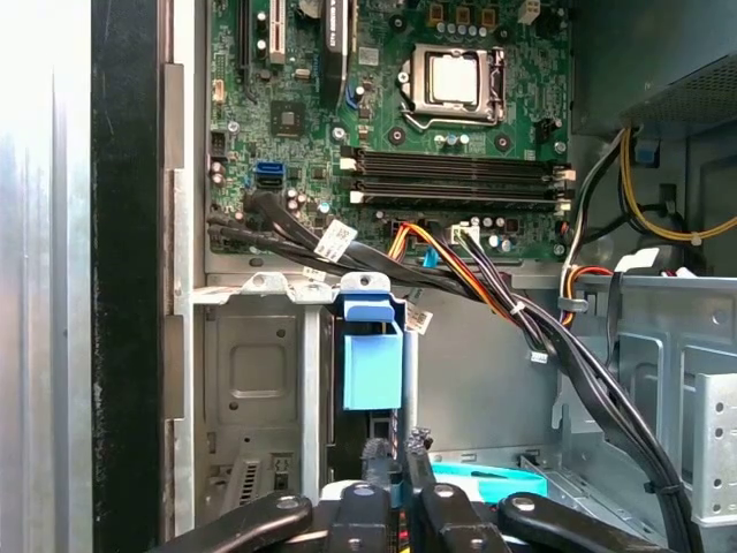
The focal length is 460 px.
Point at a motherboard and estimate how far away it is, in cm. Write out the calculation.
Pixel: (380, 114)
Edges: (210, 130), (567, 130)
Apparent span = 567 - 210 = 357 px
Physical span ≈ 24.2 cm
Depth = focal length × physical span / apparent span = 460 × 24.2 / 357 = 31.2 cm
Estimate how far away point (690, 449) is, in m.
0.213
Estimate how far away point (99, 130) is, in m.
0.126
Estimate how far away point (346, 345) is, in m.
0.156
